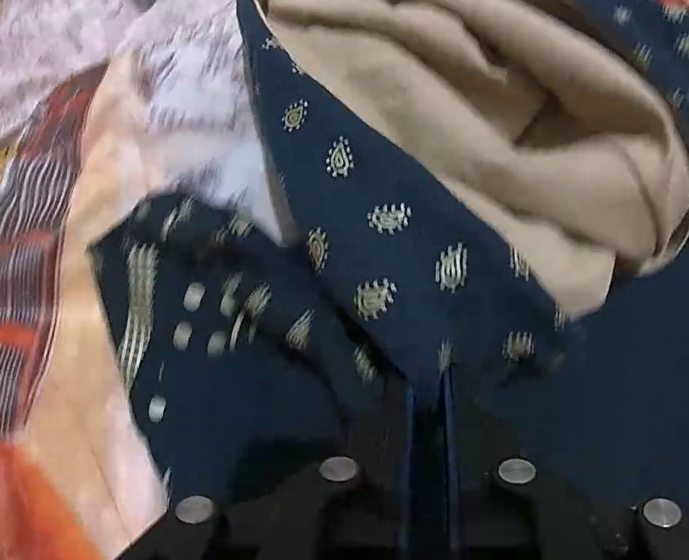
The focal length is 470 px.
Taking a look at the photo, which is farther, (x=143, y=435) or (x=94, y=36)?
(x=94, y=36)

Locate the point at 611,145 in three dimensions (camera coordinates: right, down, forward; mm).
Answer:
(98, -50, 148)

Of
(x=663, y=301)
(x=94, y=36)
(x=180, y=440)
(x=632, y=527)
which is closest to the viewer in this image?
(x=632, y=527)

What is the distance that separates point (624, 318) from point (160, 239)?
0.694ft

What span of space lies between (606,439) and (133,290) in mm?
217

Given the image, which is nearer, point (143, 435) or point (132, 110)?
point (143, 435)

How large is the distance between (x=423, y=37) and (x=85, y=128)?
18.9 centimetres

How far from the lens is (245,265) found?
0.647ft

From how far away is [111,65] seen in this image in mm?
231

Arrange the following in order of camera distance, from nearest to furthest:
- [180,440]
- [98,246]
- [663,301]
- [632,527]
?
[632,527] → [663,301] → [180,440] → [98,246]

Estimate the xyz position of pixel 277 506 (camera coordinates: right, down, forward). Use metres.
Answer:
(-0.012, 0.037, 0.071)

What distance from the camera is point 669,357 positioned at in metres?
0.158

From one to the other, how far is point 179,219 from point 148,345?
0.196ft

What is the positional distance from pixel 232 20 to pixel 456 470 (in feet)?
0.815

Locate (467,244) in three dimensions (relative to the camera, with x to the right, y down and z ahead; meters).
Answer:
(0.035, -0.010, 0.131)

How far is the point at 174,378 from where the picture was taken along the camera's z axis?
200 millimetres

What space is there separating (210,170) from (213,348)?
92 mm

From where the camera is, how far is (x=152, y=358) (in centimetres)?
20.3

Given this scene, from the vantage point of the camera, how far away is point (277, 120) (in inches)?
5.80

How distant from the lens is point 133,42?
0.965ft

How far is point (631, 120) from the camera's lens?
0.147 meters

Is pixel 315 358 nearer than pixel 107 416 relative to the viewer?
Yes

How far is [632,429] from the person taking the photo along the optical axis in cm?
15.2
